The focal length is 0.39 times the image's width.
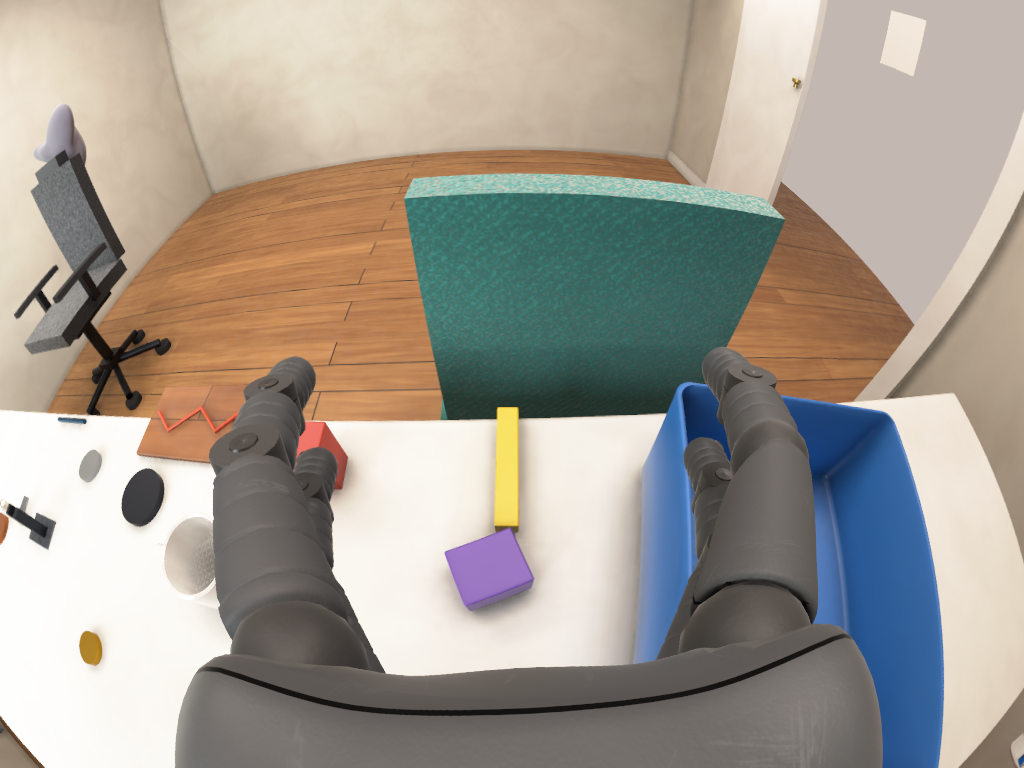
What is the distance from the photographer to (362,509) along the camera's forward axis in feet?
1.206

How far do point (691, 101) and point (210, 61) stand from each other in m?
4.014

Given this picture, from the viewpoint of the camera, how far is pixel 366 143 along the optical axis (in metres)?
2.832

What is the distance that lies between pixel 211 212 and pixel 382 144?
164.6 cm

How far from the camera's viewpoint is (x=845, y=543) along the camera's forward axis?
1.005 ft

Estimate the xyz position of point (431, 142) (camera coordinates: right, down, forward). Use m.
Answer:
(-0.671, -2.014, 2.891)

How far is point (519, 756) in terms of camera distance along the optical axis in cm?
2.1

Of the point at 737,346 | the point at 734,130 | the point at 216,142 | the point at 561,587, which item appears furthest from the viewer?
the point at 216,142

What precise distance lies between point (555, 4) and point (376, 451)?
10.780 feet

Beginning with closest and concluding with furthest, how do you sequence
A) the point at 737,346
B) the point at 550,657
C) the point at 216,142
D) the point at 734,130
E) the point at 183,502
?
the point at 550,657 < the point at 183,502 < the point at 737,346 < the point at 734,130 < the point at 216,142

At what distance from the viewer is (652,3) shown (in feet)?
6.289

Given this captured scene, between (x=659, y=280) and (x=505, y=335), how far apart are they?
0.193 meters

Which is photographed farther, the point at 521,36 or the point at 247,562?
the point at 521,36

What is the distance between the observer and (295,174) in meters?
2.915

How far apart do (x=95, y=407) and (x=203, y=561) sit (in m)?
2.166

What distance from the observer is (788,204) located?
2662mm

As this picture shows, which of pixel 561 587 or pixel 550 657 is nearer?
pixel 550 657

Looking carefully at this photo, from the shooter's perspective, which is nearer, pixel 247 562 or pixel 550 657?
pixel 247 562

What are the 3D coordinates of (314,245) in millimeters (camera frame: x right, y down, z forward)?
(-1152, -808, 2056)

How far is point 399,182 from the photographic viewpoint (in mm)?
2572

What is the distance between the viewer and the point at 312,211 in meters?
2.359

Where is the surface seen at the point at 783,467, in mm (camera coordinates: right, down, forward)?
(50, 15, 61)

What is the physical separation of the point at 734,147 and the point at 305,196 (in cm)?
301.4
